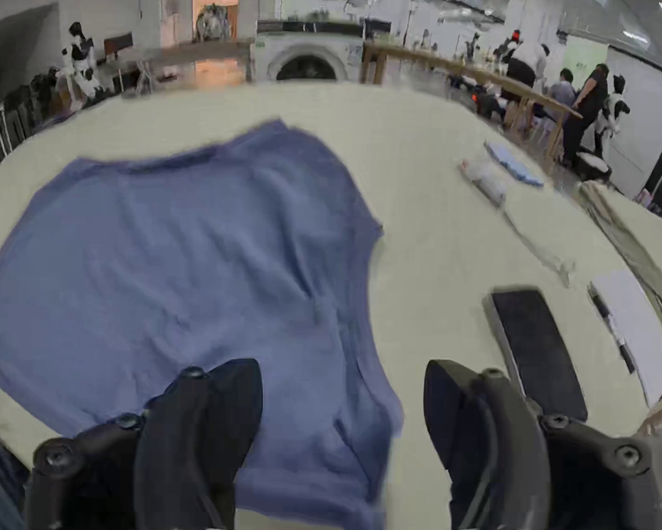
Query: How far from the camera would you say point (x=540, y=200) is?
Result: Roughly 398 mm.
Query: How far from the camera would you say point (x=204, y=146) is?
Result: Roughly 363 mm.
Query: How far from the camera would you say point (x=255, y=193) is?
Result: Roughly 330 mm.
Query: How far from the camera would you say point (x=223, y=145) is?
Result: Roughly 368 mm.
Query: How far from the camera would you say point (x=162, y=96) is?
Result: Roughly 754 mm.
